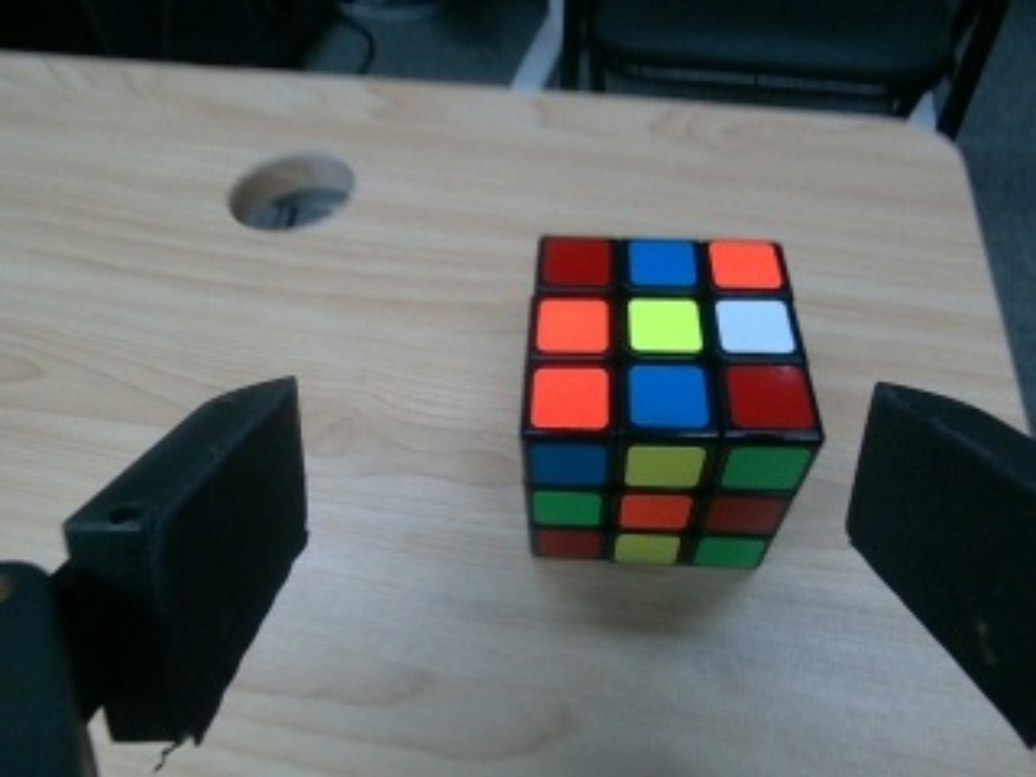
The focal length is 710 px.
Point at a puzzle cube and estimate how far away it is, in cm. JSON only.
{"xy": [671, 406], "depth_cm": 13.4}
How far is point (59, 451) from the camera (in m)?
0.205
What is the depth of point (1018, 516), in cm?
7.1
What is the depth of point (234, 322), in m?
0.233
